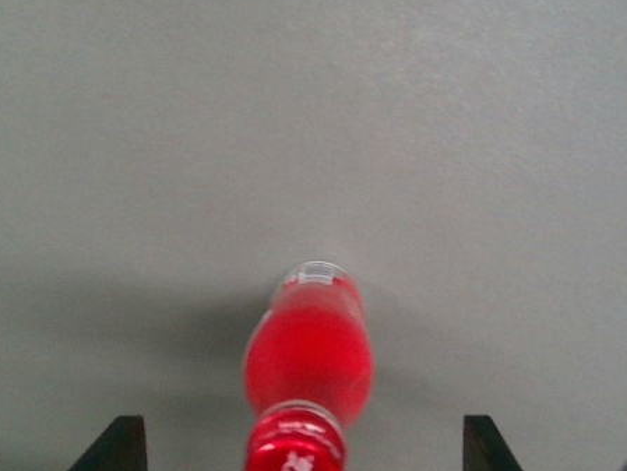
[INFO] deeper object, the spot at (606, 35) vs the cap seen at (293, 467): The spot at (606, 35).
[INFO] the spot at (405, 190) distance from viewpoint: 306 millimeters.
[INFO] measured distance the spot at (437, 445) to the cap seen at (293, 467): 228 millimeters.
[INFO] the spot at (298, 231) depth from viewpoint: 309 millimeters.
